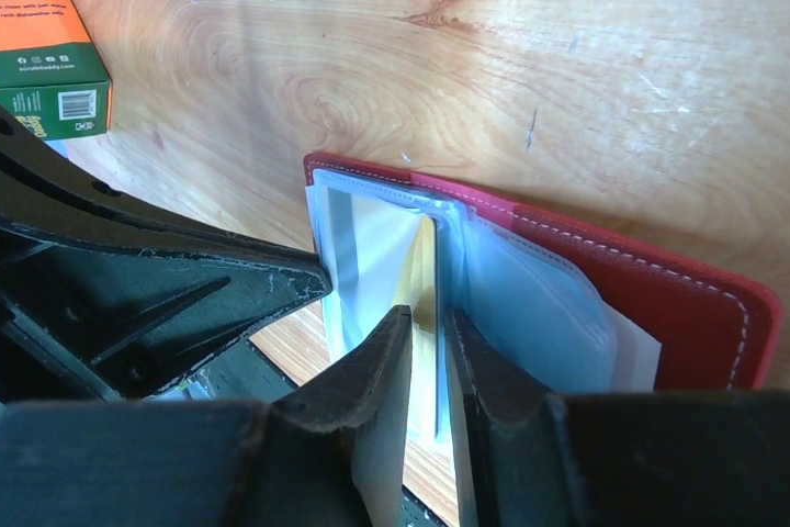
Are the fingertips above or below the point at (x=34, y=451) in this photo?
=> above
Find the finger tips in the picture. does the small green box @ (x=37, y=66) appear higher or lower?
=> higher
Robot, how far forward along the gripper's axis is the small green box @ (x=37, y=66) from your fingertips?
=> 21.2 cm
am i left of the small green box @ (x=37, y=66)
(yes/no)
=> no
